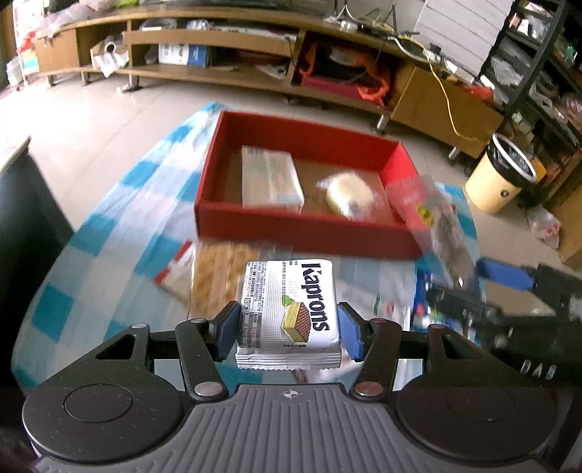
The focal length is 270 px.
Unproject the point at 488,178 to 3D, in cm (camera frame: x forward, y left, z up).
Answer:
(86.5, -80.3, 27.6)

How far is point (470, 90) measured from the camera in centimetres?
72.1

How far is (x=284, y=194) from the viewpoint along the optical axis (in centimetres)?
31.2

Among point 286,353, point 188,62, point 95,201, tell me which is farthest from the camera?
point 188,62

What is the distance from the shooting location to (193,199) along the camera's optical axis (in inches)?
13.14

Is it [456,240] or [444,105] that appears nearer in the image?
[456,240]

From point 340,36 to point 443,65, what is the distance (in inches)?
17.31

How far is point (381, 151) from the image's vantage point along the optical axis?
0.411 m

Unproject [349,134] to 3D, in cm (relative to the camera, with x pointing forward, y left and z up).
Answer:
(38.5, -8.9, 17.1)

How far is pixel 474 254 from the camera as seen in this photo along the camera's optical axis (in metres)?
0.397

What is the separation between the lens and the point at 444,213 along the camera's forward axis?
0.604 feet

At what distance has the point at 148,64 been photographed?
34.31 inches

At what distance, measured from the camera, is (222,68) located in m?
0.905

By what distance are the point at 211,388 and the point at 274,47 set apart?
38.34 inches

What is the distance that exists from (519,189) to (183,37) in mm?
1427

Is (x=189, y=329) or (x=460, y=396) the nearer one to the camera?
(x=460, y=396)

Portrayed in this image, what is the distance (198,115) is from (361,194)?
337mm

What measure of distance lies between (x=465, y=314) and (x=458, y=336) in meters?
0.067

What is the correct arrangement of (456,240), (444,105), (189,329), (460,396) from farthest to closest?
(444,105) → (456,240) → (189,329) → (460,396)

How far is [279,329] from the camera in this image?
0.135m

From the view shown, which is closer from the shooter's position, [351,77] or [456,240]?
[456,240]

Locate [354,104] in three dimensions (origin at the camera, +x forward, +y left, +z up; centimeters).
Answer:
(92.4, -24.5, 54.1)

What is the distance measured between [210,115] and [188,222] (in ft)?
0.846
